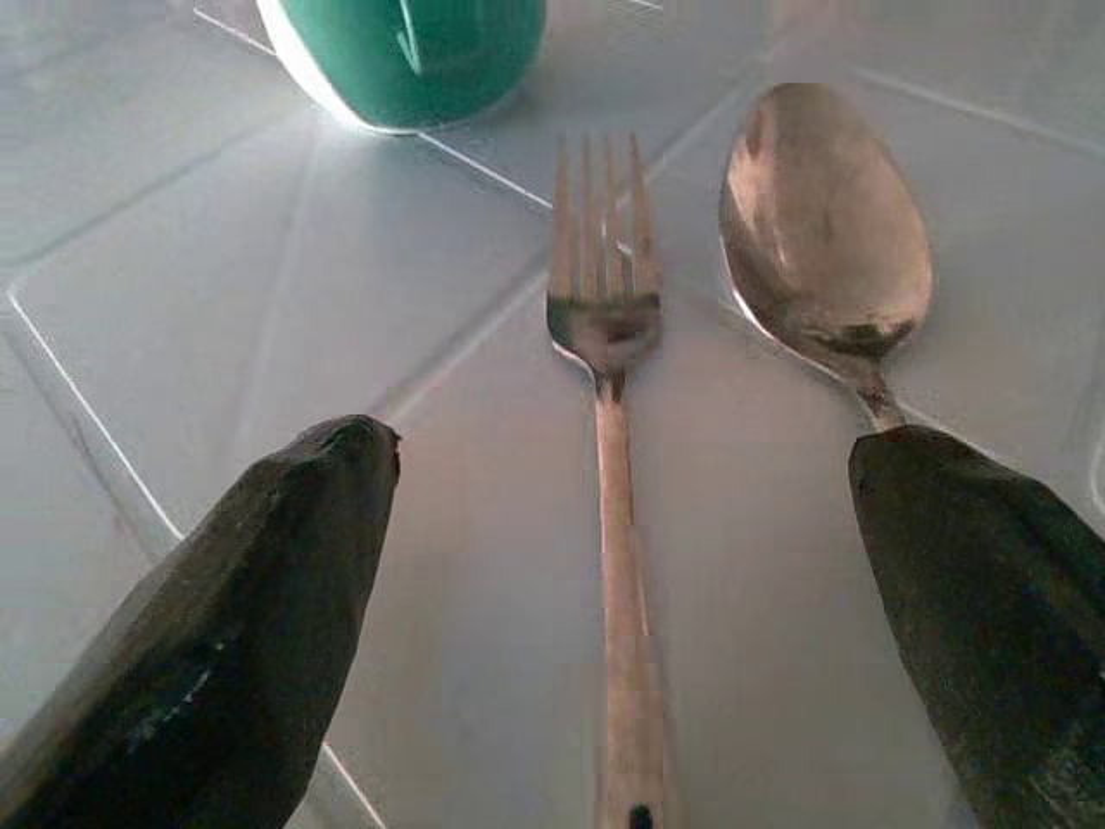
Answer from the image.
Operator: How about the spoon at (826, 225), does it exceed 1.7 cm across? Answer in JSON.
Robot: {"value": true}
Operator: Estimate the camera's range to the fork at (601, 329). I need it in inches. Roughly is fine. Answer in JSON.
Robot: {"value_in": 6}
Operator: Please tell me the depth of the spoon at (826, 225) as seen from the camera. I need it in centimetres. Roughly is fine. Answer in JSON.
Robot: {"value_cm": 13}
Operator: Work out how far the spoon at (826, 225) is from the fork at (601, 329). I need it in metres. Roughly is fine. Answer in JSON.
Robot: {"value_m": 0.05}
